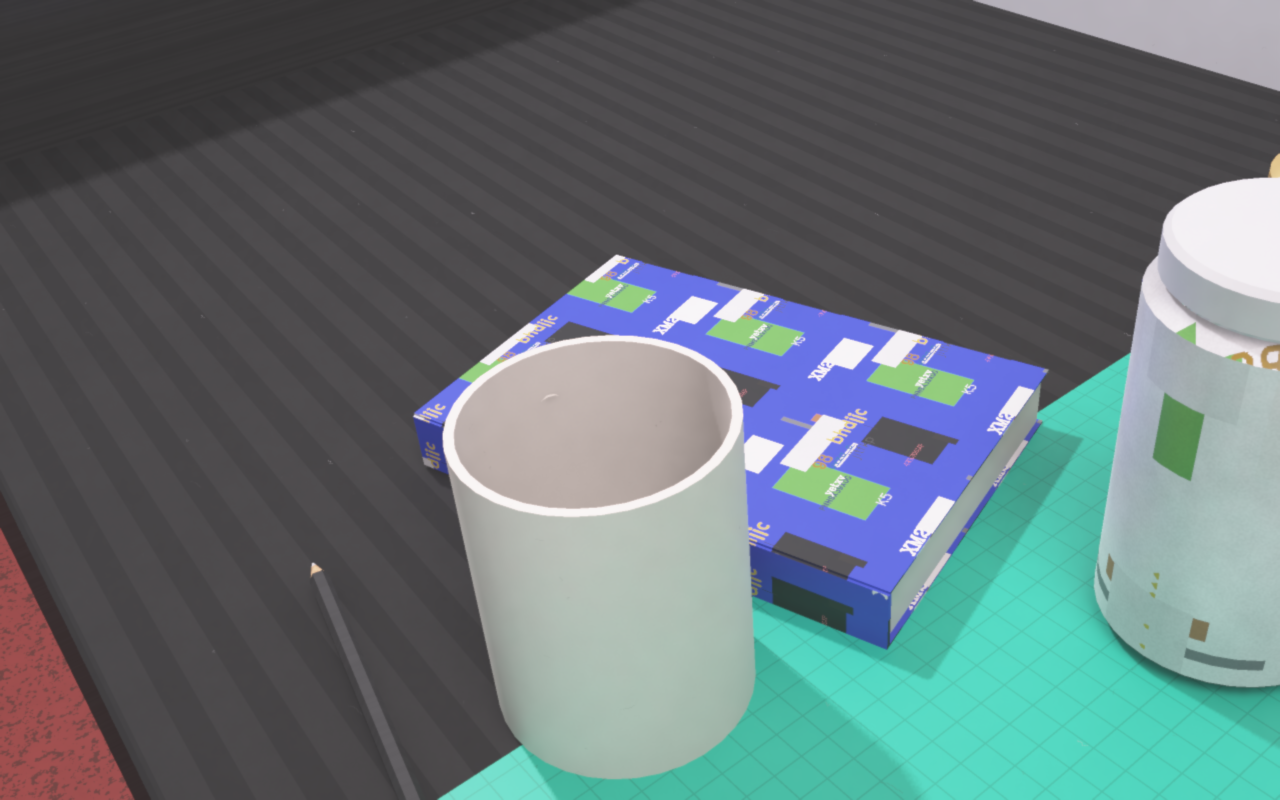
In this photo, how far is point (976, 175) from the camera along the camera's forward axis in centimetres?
70.8

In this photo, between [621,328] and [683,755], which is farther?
[621,328]

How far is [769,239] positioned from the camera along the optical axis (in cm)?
67.0

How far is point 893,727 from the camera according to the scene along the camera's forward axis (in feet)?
1.335

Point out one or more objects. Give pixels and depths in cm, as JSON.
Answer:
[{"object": "mug", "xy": [613, 586], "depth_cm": 35.3}]

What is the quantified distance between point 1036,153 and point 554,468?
417 mm

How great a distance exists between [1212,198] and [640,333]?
0.816 ft

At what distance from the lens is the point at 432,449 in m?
0.528

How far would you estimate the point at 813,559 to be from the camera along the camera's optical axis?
0.434 m

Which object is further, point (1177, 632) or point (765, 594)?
point (765, 594)

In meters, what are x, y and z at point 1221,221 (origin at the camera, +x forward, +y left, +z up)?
(0.360, -0.161, 0.050)

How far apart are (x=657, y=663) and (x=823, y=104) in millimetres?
512

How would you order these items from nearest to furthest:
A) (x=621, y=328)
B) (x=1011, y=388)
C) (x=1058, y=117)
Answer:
(x=1011, y=388) < (x=621, y=328) < (x=1058, y=117)

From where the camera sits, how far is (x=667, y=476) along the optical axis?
0.431 m

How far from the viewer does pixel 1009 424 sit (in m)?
0.484

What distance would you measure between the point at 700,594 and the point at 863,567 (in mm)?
83

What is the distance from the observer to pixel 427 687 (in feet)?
1.441

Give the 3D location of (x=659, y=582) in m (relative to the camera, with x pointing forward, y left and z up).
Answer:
(0.356, -0.005, -0.050)
